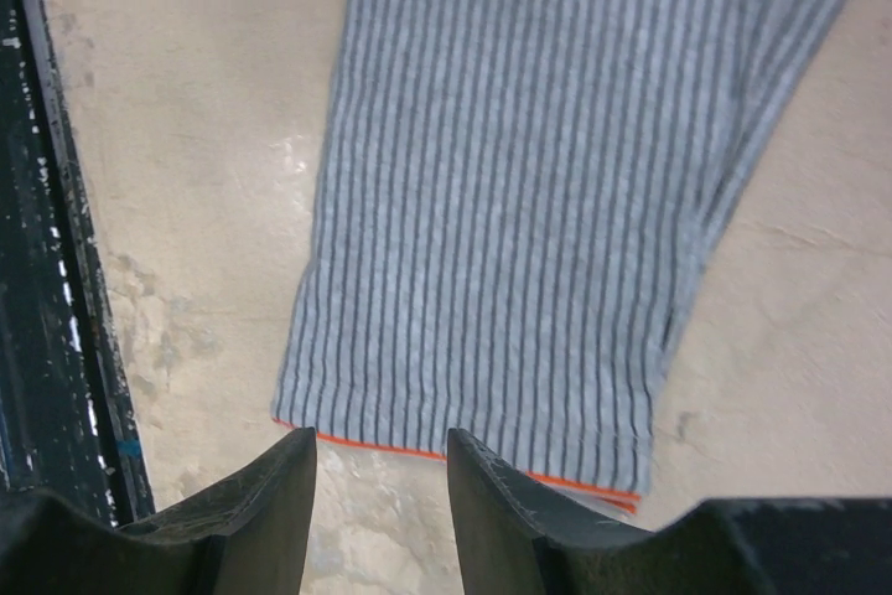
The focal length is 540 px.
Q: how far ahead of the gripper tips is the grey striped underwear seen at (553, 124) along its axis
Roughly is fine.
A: 134 millimeters
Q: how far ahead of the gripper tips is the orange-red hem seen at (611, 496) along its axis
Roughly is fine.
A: 25 millimeters
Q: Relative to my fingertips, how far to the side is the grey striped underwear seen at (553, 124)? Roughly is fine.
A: 75 millimeters to the right
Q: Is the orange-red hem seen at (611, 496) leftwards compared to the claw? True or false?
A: false
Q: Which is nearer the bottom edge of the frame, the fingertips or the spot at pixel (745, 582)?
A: the spot at pixel (745, 582)
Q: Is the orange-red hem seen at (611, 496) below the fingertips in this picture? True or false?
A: true
